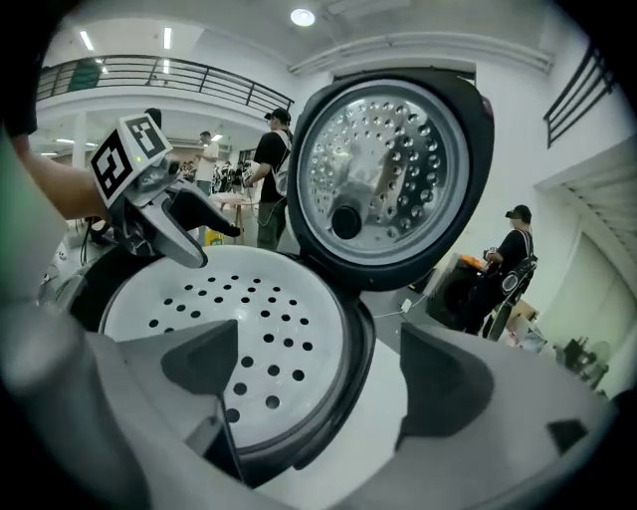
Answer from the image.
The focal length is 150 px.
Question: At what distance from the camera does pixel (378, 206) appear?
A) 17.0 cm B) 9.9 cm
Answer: A

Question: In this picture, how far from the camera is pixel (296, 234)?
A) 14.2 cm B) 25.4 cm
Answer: B

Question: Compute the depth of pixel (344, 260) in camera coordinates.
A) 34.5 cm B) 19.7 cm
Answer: B

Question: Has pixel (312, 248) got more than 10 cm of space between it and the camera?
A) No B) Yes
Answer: B

